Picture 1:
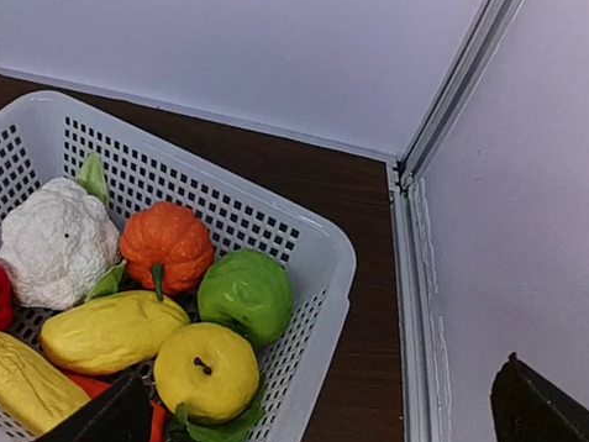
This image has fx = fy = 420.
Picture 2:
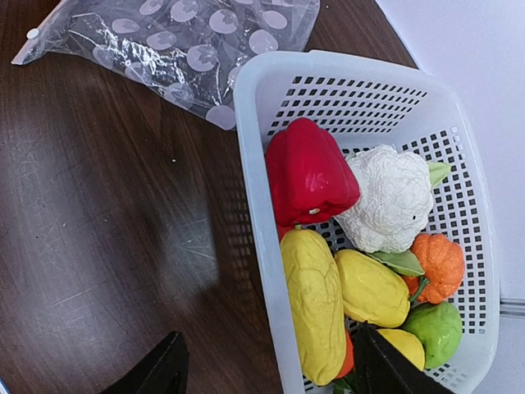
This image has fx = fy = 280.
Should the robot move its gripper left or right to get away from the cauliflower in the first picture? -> right
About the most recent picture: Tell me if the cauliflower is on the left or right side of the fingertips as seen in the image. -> right
